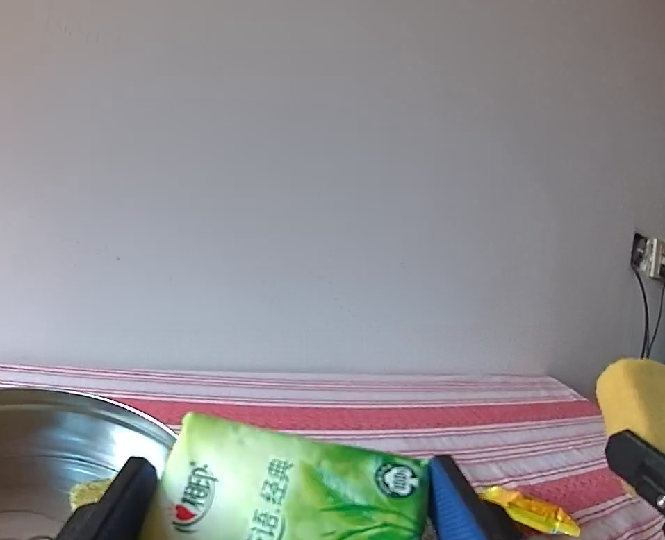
- camera-to-point at [488, 354] distance (centimetres): 61.8
- camera range to the point at [208, 8] (centimetres): 42.7
- real distance the point at [63, 195] to the point at [488, 354] (centimetres): 62.5
- camera depth of the point at [63, 195] (centimetres): 41.6
- range to the point at [153, 159] (centimetres): 44.2
- the point at [151, 452] depth value (centimetres): 23.4
- greater camera distance (the point at [234, 493], the point at [558, 402]): point at [558, 402]
